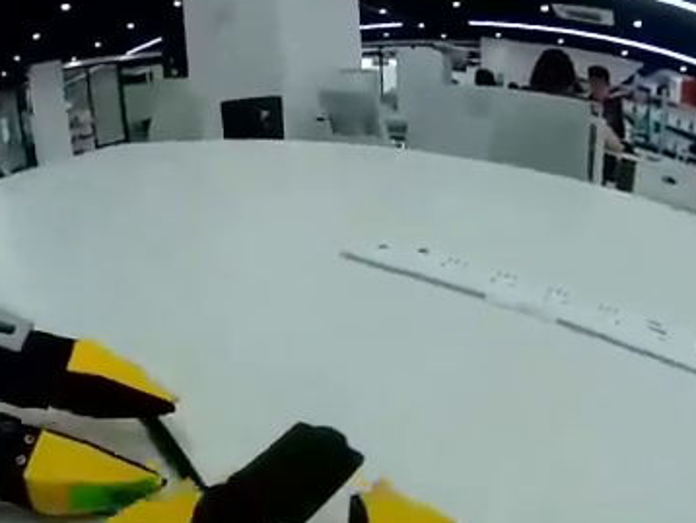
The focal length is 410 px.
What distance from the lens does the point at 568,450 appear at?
0.489 ft

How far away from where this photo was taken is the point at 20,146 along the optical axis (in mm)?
4979

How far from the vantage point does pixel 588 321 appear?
244mm

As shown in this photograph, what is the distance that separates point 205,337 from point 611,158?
2127mm

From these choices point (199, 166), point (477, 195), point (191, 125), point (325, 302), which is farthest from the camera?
point (191, 125)

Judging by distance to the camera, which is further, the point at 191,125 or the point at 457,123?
the point at 191,125

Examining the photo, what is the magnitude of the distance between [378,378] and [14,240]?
0.51 meters

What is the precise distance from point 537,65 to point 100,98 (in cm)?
627.8

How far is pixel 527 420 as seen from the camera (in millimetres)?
167

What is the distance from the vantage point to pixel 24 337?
0.412 feet

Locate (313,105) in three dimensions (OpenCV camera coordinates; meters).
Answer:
(-0.214, -1.135, 2.825)

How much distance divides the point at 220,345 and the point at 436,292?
0.15m

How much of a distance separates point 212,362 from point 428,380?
0.11 m

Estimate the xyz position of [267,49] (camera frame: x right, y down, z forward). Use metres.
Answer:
(-0.486, -1.448, 2.469)

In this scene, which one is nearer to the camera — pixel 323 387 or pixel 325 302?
pixel 323 387

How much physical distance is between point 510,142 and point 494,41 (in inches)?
250.55

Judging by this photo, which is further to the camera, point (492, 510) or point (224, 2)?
point (224, 2)

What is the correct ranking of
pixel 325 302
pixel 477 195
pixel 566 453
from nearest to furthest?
1. pixel 566 453
2. pixel 325 302
3. pixel 477 195

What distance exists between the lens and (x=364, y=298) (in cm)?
27.1

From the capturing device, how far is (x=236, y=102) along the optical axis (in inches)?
96.87

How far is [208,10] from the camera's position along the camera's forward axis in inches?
100.69

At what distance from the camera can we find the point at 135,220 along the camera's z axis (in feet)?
1.46

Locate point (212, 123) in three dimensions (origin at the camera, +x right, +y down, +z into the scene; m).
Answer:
(-1.010, -1.094, 2.929)
